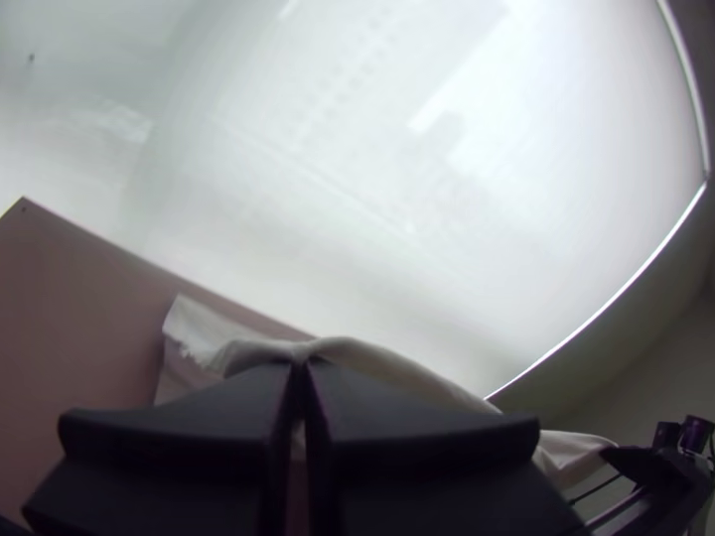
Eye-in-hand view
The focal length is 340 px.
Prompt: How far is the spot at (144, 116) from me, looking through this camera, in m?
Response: 0.437 m

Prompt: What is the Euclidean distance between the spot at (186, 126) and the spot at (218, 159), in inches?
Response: 3.2 in

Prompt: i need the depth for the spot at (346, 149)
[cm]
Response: 55.3 cm

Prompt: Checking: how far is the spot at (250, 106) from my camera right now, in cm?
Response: 47.6 cm

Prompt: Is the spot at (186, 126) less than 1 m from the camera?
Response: yep

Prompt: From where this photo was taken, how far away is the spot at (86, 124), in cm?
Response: 40.9 cm

